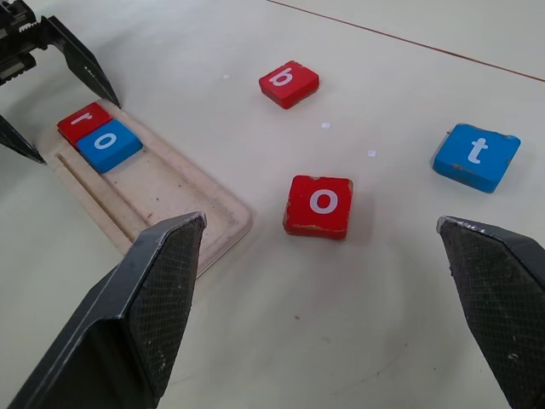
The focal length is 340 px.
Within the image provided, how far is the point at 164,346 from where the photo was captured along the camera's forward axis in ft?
0.233

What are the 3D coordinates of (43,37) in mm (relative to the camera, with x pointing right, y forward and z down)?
(-168, 247, -125)

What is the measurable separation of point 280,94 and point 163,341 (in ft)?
0.577

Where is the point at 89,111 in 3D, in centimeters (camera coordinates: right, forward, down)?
(-12.6, 23.5, -6.6)

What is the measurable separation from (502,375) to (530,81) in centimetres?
18.9

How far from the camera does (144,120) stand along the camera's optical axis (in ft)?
0.747

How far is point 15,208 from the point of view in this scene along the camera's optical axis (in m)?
0.199

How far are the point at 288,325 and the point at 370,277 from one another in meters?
0.040

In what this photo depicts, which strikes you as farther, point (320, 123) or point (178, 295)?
point (320, 123)

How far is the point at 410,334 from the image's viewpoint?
0.127 meters

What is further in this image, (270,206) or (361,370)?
(270,206)

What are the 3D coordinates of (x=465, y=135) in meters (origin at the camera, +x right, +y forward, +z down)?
(0.100, 0.169, -0.035)

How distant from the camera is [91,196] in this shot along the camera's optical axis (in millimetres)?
193

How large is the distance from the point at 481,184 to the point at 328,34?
158 mm

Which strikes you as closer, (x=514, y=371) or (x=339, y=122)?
(x=514, y=371)

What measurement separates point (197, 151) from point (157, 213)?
1.84 inches

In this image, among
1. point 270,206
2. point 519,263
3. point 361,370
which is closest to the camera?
point 519,263

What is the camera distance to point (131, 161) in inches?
8.22

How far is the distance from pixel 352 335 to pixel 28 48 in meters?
0.289

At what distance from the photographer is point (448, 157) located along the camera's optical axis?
0.163 meters

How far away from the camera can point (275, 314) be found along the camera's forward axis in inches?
5.60

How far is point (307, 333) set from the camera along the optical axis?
0.445 feet

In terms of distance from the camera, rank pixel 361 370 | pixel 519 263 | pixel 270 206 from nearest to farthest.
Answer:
pixel 519 263 → pixel 361 370 → pixel 270 206
